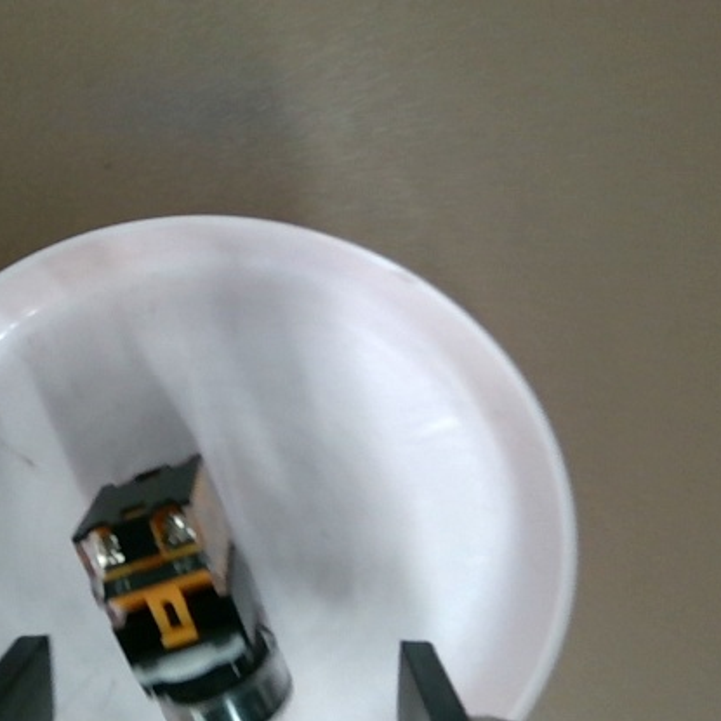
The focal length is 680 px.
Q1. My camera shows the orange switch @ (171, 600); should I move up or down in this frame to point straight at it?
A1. up

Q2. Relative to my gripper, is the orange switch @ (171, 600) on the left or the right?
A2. left

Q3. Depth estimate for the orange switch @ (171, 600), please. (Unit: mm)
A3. 154 mm

